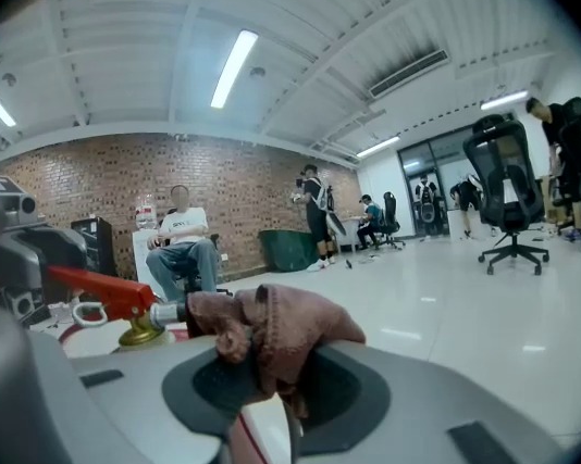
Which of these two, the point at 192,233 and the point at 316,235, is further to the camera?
the point at 316,235

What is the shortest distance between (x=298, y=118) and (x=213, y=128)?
5.391ft

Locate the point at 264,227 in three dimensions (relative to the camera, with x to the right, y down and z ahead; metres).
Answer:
(-0.445, -0.078, 2.833)

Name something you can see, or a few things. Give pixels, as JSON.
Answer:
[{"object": "pull ring", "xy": [88, 315]}, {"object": "cloth", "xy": [281, 333]}, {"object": "brass valve", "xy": [143, 333]}]

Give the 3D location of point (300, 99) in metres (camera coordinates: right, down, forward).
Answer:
(0.210, -2.340, 2.484)

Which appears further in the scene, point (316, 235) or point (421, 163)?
point (421, 163)

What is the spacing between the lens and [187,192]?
1.57m

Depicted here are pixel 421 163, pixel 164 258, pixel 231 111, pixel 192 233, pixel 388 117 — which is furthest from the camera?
pixel 421 163

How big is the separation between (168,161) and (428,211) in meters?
5.24

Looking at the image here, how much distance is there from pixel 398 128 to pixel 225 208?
4648 mm

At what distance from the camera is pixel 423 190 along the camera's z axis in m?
3.27

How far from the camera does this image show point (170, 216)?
4.910 feet

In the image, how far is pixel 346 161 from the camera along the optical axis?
4.78 m

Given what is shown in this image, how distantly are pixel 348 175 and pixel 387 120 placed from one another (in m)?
1.90

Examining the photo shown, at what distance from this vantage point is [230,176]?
2573mm

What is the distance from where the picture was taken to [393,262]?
6.249ft

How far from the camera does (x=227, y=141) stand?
2629 millimetres

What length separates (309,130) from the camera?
3.38m
